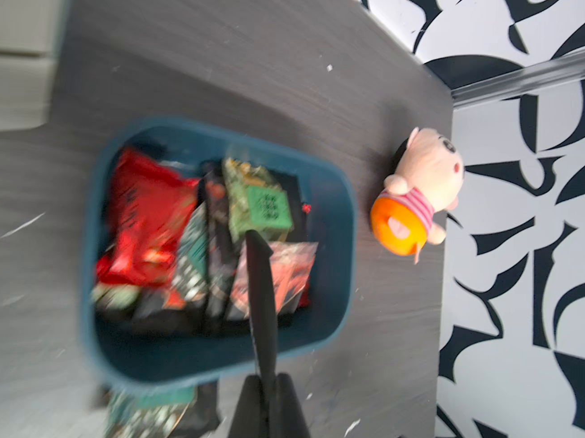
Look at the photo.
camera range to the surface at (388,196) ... 431 mm.
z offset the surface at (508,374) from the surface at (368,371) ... 163 mm.
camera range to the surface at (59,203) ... 193 mm.
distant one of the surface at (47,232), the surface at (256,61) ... The surface at (256,61).
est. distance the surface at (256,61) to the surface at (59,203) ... 226 mm.
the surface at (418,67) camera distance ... 581 mm.
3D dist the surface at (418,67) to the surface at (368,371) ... 498 mm.
